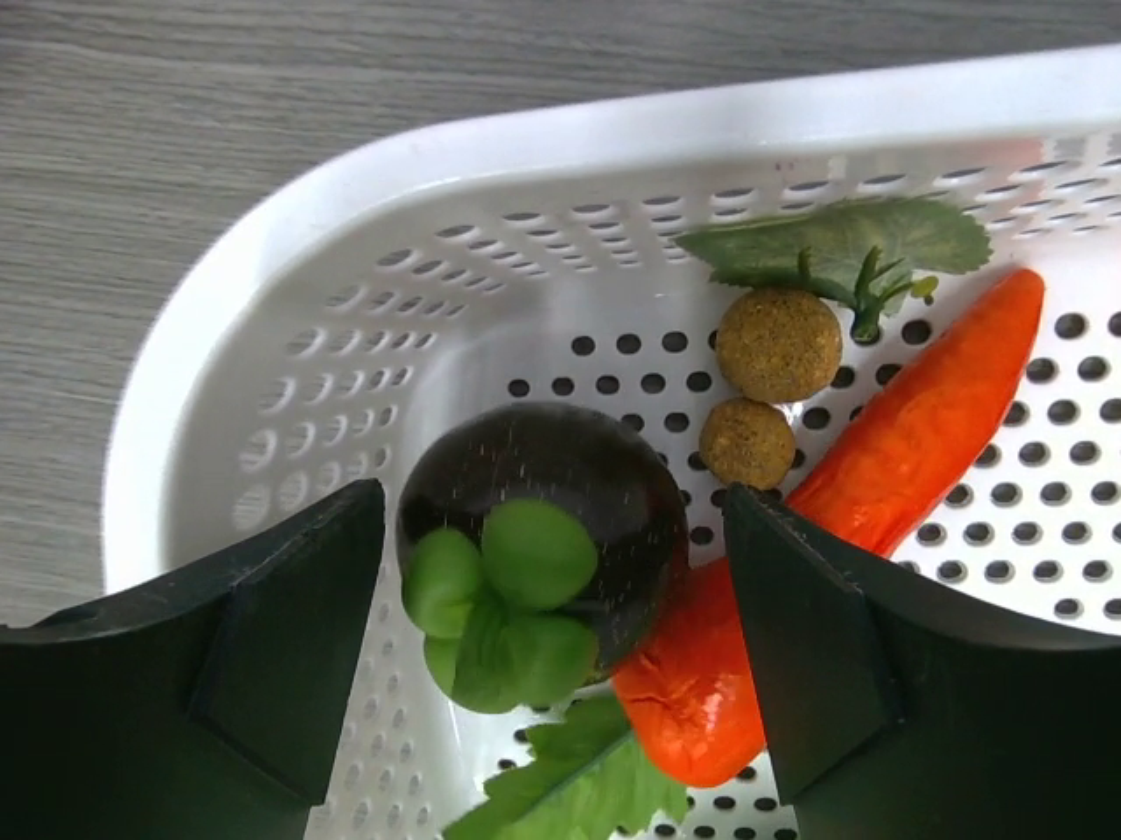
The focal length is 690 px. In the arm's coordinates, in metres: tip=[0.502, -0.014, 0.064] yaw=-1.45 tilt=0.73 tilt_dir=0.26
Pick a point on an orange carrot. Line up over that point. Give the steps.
Orange carrot: pixel (894, 464)
Going straight down, the gripper lands at: (550, 501)
Gap right in the image ≈ 0.078 m
Gap up in the image ≈ 0.007 m
Image right, in the arm's axes = (cos(yaw), sin(yaw)) = (cos(-1.45), sin(-1.45)) = (0.121, -0.993)
Image up, in the arm's axes = (-sin(yaw), cos(yaw)) = (0.993, 0.121)
Move = gap right × image right + gap up × image up = 0.078 × (0.121, -0.993) + 0.007 × (0.993, 0.121) = (0.016, -0.077) m
Goal = tip + move = (0.502, -0.014) + (0.016, -0.077) = (0.518, -0.091) m
Length of the move = √(0.016² + (-0.077)²) = 0.079 m
Lined up before the move (within 0.02 m)? 0.079 ≥ 0.02, so no
